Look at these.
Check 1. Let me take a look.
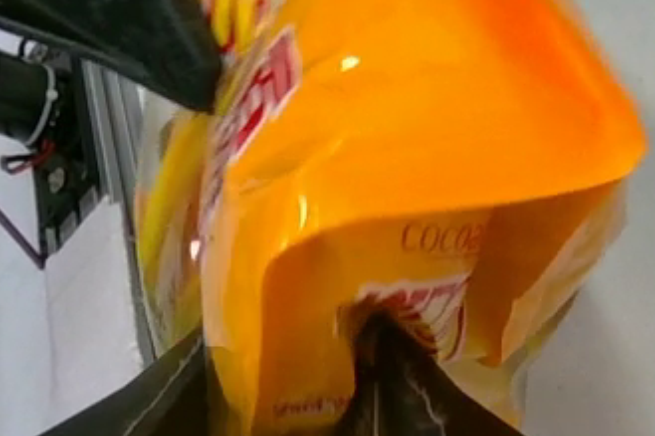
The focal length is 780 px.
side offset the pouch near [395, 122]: Right by 1.5 cm
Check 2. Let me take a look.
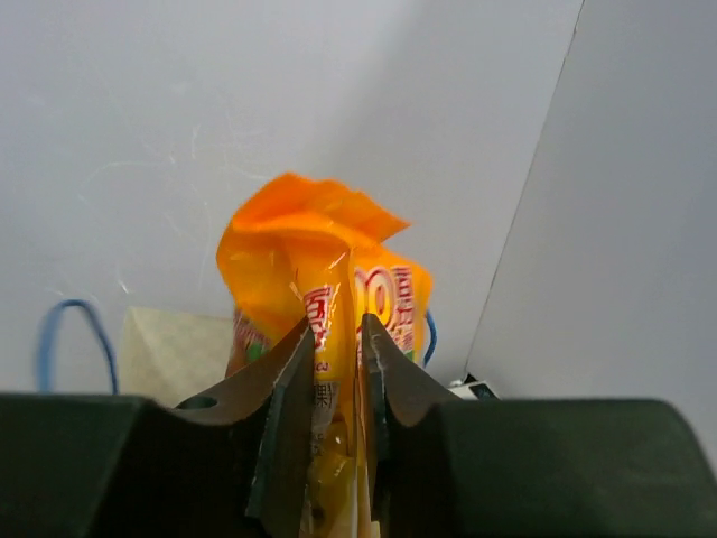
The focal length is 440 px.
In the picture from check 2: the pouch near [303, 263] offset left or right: Left by 1.0 cm
